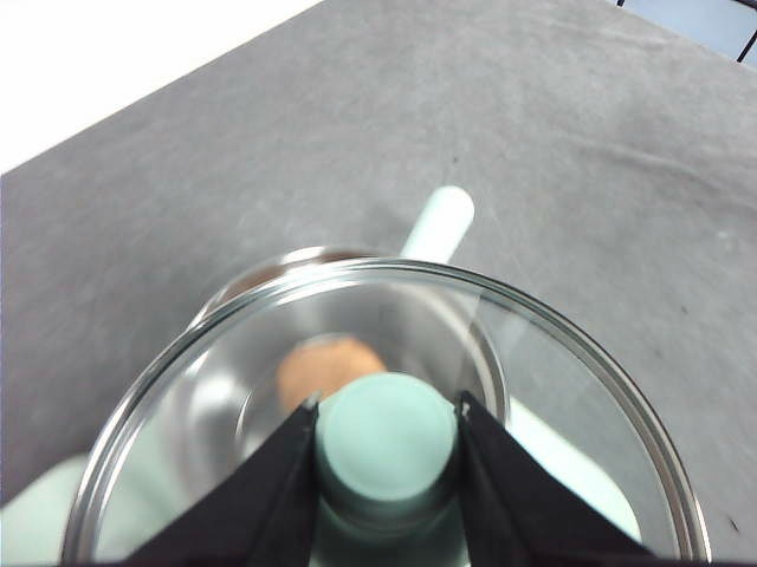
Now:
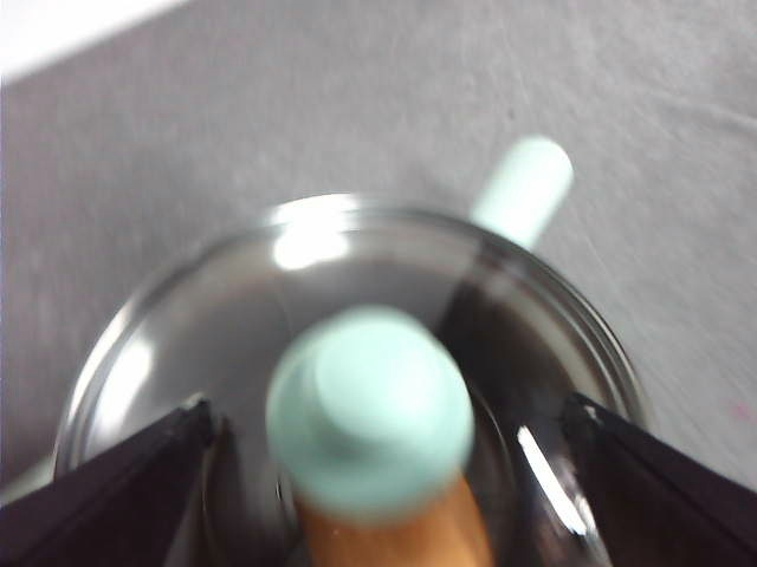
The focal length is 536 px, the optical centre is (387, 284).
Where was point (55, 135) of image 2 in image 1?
[95, 192]
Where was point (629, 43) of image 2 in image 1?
[551, 96]
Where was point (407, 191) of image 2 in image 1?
[374, 225]
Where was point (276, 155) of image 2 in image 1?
[271, 200]
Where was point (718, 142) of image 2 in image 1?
[618, 175]
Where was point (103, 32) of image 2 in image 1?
[126, 105]
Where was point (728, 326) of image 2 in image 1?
[619, 318]
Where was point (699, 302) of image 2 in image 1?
[598, 301]
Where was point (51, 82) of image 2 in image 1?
[87, 148]
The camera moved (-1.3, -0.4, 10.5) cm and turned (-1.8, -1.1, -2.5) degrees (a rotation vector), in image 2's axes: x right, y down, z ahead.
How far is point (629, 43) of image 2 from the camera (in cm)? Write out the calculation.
Same point in image 1: (551, 96)
Lens distortion: small
Without the rotation = (551, 96) rotated by (1.8, 1.1, 2.5) degrees = (573, 83)
Parallax in x = 573 - 629 = -56 px
Pixels from centre = 573 - 387 = 186 px
Depth = (focal length * move right - pixels from centre * move ahead) / parallax = (536 * (-1.3) - 186 * 10.5) / (-56) = (-696.8 - 1953) / (-56) = -2649.8 / (-56) = 47.3 cm
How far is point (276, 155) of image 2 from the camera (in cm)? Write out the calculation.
Same point in image 1: (271, 200)
Lens distortion: small
Without the rotation = (271, 200) rotated by (1.8, 1.1, 2.5) degrees = (285, 178)
Parallax in y = 178 - 155 = 23 px
Pixels from centre = 178 - 284 = -106 px
Depth = (focal length * move down - pixels from centre * move ahead) / parallax = (536 * (-0.4) - (-106) * 10.5) / 23 = (-214.4 - (-1113)) / 23 = 898.6 / 23 = 39.1 cm
